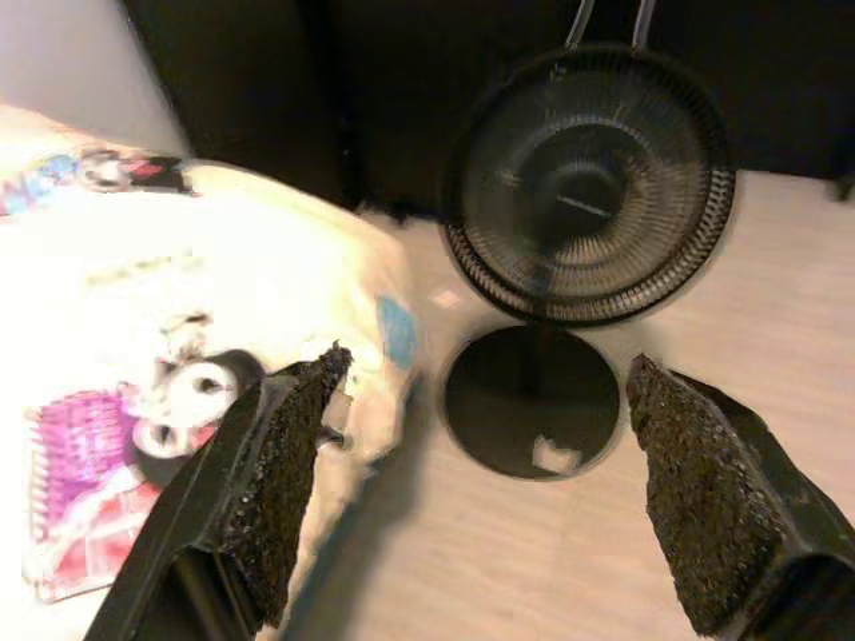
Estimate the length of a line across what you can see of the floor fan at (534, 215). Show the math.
True span ≈ 31.5 cm
Opposite edges: (447, 168), (675, 292)
Span in the image = sqrt((675 - 447)^2 + (292 - 168)^2) = 260 px
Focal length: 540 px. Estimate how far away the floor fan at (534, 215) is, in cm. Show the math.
Depth = focal length * true span / span in the image = 540 * 31.5 / 260 = 65.4 cm
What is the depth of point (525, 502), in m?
0.885
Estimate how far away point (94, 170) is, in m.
0.734
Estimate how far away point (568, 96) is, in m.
0.622
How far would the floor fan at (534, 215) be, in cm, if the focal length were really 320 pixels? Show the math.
Depth = focal length * true span / span in the image = 320 * 31.5 / 260 = 38.8 cm
